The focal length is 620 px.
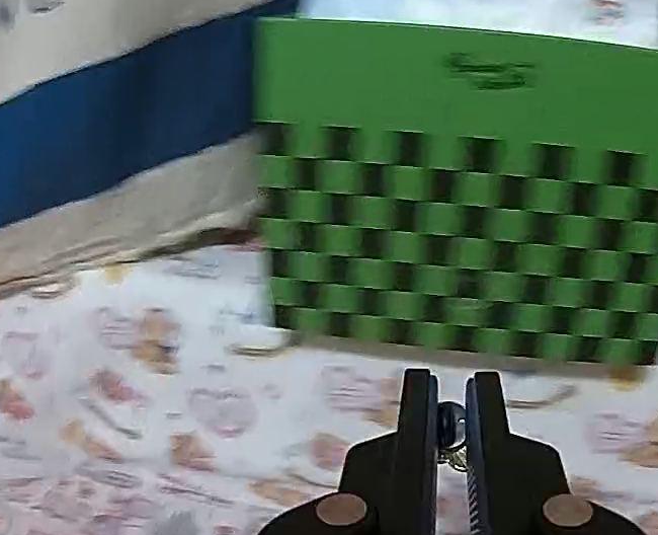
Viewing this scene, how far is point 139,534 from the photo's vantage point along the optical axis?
0.328 meters

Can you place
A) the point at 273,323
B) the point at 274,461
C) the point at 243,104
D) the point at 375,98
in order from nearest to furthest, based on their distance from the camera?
the point at 375,98 < the point at 273,323 < the point at 243,104 < the point at 274,461

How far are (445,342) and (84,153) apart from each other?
192 mm

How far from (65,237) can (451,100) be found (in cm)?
21.3

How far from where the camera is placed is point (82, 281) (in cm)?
32.4

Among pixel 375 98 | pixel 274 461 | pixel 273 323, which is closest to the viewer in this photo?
pixel 375 98

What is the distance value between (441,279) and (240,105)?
0.136 meters

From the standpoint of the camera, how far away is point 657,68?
188mm

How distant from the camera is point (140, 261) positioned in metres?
0.329

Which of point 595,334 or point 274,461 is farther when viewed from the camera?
point 274,461

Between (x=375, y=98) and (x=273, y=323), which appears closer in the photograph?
(x=375, y=98)

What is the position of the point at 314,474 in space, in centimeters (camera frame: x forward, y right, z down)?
(32.4, -1.1, 11.1)

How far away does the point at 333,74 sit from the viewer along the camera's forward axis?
0.221m

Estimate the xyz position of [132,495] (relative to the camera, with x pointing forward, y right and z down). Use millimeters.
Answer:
(359, -127, 142)

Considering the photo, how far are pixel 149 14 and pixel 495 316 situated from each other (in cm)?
20.2

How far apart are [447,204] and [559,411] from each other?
12.4 cm

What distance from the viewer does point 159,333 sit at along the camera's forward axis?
319 millimetres

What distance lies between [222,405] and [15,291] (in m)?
0.142

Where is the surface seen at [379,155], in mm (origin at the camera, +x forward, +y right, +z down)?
(229, 18, -42)

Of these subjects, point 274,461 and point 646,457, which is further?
point 274,461

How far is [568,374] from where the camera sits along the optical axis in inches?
10.66

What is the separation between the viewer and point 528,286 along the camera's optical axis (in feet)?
0.774

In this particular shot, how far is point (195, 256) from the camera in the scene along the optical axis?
0.336 m
